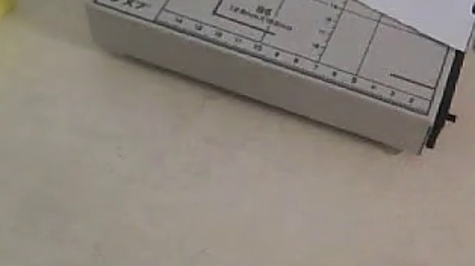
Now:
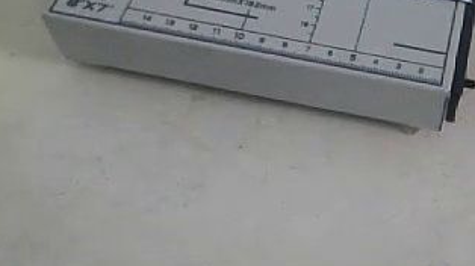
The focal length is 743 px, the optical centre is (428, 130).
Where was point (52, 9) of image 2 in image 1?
[96, 0]
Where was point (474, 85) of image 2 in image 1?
[454, 119]
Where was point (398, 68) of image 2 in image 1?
[392, 95]
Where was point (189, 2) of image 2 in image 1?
[217, 12]
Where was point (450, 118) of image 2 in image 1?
[429, 145]
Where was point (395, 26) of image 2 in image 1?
[394, 59]
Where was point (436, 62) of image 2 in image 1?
[425, 95]
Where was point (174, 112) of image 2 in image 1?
[187, 106]
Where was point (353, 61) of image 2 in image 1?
[353, 83]
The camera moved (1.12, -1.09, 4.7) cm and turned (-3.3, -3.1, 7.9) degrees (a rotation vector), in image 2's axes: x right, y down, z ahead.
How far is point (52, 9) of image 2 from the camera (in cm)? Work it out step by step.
Same point in image 1: (96, 0)
Lens distortion: small
With the camera's turn undone = (96, 0) rotated by (3.3, 3.1, -7.9) degrees = (123, 3)
Parallax in x = 123 - 52 = 71 px
Pixels from centre = 123 - 428 = -305 px
Depth = (focal length × move right - pixels from centre × move ahead) / parallax = (743 × 1.12 - (-305) × 4.7) / 71 = (832.16 - (-1433.5)) / 71 = 2265.66 / 71 = 31.9 cm
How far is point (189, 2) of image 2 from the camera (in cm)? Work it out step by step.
Same point in image 1: (217, 12)
Lens distortion: small
With the camera's turn undone = (217, 12) rotated by (3.3, 3.1, -7.9) degrees = (241, -3)
Parallax in x = 241 - 189 = 52 px
Pixels from centre = 241 - 428 = -187 px
Depth = (focal length × move right - pixels from centre × move ahead) / parallax = (743 × 1.12 - (-187) × 4.7) / 52 = (832.16 - (-878.9)) / 52 = 1711.06 / 52 = 32.9 cm
